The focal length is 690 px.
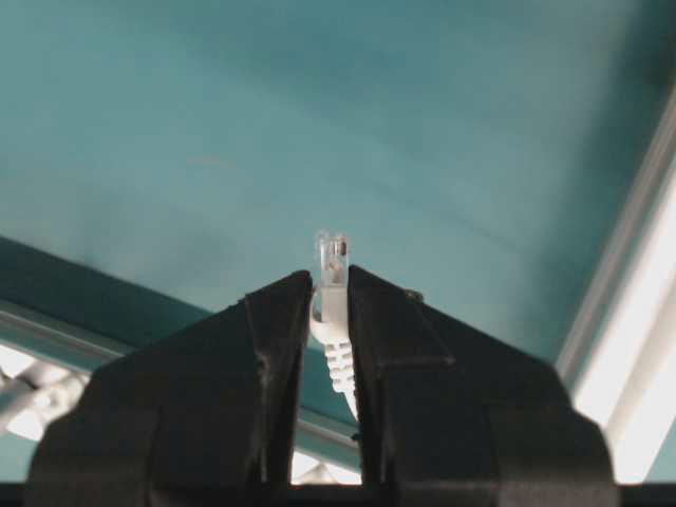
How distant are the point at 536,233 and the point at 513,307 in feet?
0.085

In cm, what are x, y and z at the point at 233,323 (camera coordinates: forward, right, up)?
(10.4, -1.5, -0.9)

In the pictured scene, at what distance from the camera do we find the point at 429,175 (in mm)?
224

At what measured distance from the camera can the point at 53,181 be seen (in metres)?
0.231

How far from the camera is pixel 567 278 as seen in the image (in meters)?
0.228

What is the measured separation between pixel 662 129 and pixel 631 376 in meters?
0.078

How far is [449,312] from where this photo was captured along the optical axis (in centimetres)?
23.2

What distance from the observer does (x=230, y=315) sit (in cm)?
10.8

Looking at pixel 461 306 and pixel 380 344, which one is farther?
pixel 461 306

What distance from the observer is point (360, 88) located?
219mm

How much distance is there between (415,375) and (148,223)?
0.165 metres

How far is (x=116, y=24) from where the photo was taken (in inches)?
8.65

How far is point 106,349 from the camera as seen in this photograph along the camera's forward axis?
0.232 meters

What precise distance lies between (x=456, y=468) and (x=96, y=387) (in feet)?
0.140

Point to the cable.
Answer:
(332, 276)

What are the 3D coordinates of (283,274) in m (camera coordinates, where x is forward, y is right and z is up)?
(0.233, -0.017, -0.004)

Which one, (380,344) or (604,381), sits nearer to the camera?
(380,344)

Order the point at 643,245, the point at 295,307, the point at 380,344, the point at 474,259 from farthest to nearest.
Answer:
1. the point at 474,259
2. the point at 643,245
3. the point at 295,307
4. the point at 380,344
